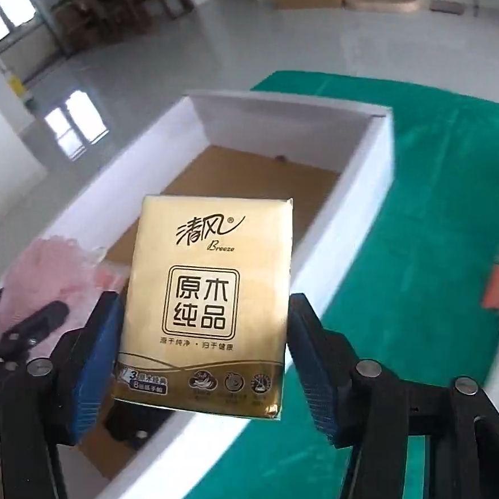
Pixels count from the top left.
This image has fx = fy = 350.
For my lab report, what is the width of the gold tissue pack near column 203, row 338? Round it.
Around 0.05 m
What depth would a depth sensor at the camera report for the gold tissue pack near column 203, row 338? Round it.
Around 0.10 m
